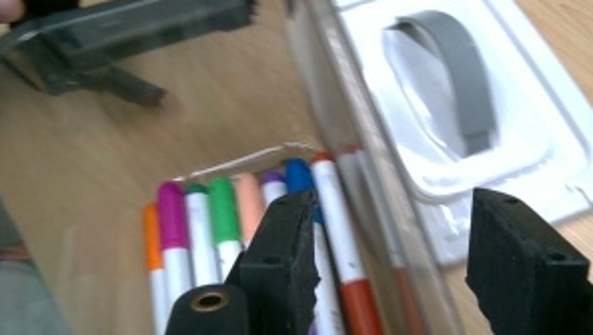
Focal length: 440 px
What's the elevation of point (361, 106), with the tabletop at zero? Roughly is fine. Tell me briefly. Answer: It's 13 cm up.
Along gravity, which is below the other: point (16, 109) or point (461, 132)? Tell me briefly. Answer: Point (461, 132) is lower.
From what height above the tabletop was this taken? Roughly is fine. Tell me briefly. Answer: The camera is at 26 cm.
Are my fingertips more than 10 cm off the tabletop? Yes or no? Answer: Yes
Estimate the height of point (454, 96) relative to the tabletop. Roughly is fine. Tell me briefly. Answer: Its height is 4 cm.
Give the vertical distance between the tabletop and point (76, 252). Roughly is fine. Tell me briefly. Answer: Its height is 0 cm.
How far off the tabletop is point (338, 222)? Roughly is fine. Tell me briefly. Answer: Its height is 2 cm.
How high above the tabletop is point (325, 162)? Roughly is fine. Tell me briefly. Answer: It's 2 cm up.
